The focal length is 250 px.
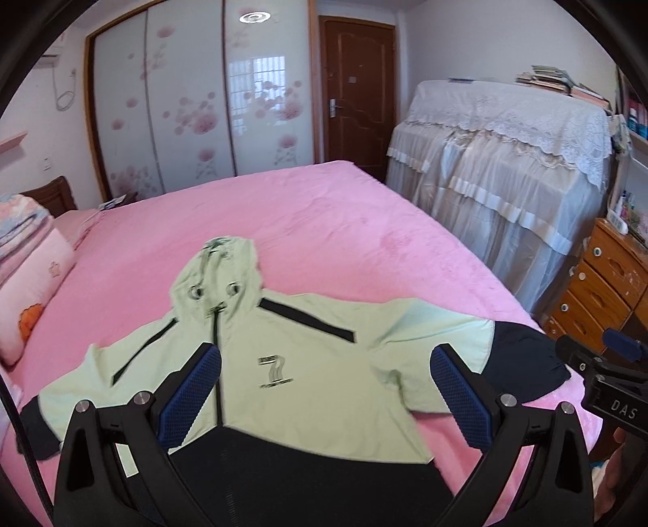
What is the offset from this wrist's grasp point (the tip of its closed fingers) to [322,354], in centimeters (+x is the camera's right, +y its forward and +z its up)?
(0.1, 27.3, -9.7)

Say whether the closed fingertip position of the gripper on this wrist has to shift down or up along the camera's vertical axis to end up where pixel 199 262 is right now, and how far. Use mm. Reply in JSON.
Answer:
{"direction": "up", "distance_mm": 72}

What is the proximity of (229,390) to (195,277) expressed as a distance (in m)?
0.315

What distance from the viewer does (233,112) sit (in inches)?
63.90

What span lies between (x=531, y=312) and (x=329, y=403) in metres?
1.248

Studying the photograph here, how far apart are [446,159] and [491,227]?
0.481 meters

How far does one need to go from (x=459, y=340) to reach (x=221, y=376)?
430mm

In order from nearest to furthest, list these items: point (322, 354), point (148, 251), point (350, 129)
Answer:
point (322, 354) → point (148, 251) → point (350, 129)

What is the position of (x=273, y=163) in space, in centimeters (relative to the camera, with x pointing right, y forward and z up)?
(-42.5, 198.3, 97.4)

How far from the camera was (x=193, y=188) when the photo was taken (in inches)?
51.36

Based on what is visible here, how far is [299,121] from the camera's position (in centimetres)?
180.8

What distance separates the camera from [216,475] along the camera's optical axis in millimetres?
233

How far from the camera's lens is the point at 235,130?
1720 millimetres

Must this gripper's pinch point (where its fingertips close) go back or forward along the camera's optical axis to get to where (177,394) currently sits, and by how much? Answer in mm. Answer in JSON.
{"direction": "back", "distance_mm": 62}

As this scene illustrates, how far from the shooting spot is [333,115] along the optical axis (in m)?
2.346

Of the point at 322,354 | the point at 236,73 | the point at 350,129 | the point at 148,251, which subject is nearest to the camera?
the point at 322,354

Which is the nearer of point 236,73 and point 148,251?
point 148,251

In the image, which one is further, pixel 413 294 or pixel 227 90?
pixel 227 90

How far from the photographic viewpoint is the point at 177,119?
150.9 cm

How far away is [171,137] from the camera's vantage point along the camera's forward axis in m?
1.589

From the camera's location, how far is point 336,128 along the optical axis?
8.007 feet

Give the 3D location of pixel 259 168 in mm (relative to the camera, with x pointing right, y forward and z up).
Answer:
(-545, 1976, 940)

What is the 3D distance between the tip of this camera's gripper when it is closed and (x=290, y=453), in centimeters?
25.1

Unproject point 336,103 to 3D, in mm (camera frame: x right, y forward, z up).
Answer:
(154, 2263, 1905)

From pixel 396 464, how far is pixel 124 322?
64.2 cm

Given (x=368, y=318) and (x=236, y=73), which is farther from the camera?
(x=236, y=73)

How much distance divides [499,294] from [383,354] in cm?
36.3
